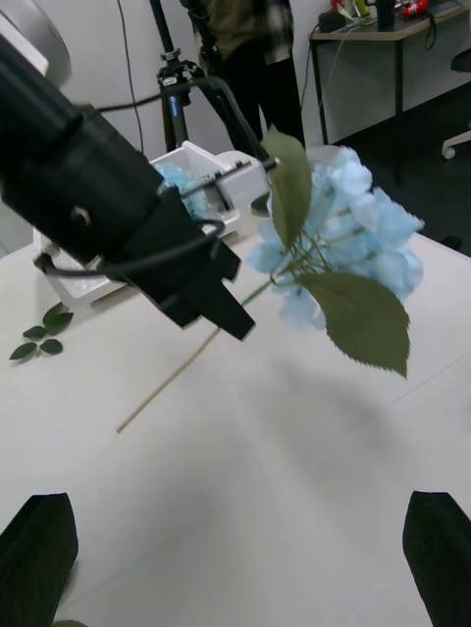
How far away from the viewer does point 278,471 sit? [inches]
14.8 inches

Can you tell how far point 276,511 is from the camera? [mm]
349 millimeters

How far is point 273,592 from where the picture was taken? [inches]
12.0 inches

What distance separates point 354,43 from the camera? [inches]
91.1 inches

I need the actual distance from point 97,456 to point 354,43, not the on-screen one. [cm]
275.6 centimeters

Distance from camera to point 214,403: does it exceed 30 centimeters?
yes

